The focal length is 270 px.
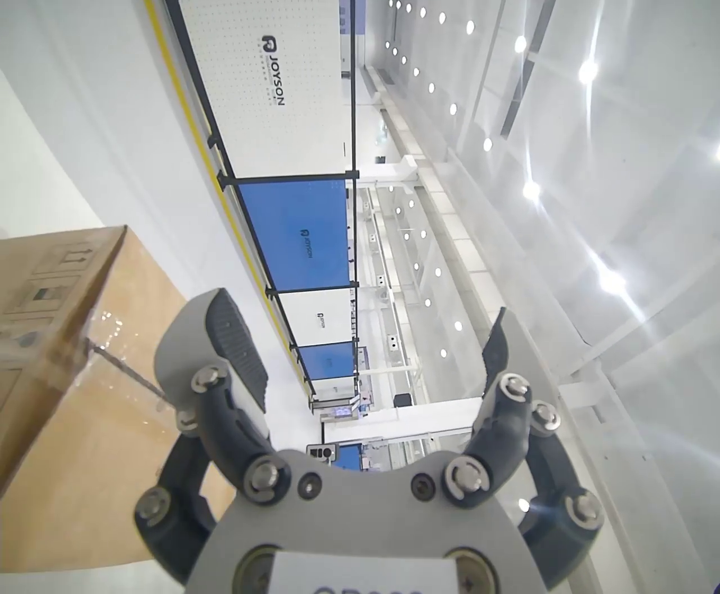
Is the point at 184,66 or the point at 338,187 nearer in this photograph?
the point at 184,66

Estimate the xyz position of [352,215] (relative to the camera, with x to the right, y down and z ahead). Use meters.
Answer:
(-0.143, -0.847, 2.781)

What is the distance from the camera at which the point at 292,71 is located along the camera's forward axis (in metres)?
1.75

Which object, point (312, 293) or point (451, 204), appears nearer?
point (312, 293)

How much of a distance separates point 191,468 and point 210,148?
102.70 inches

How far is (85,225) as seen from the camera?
1.127ft

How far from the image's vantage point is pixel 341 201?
2.57 metres

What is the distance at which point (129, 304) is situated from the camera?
21.7cm

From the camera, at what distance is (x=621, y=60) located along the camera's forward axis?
118.64 inches

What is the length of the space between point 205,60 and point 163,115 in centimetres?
50.2

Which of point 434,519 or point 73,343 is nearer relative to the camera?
point 434,519

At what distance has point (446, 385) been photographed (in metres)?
6.84

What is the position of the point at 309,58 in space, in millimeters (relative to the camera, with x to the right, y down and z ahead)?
(-382, -1585, 1711)

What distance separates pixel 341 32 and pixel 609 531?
6.87m

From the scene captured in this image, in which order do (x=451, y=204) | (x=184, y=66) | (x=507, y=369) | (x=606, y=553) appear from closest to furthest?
(x=507, y=369) → (x=184, y=66) → (x=606, y=553) → (x=451, y=204)

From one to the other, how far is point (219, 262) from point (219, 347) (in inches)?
95.38

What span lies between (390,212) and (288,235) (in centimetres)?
559.1

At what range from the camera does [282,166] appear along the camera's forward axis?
224.8 cm

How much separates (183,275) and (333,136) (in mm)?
1527

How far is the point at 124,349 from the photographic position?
0.20 meters

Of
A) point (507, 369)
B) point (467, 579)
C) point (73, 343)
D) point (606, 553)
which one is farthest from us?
point (606, 553)

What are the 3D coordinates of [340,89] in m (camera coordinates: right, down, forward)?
(-0.193, -1.489, 1.881)

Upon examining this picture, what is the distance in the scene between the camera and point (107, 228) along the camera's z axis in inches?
8.77
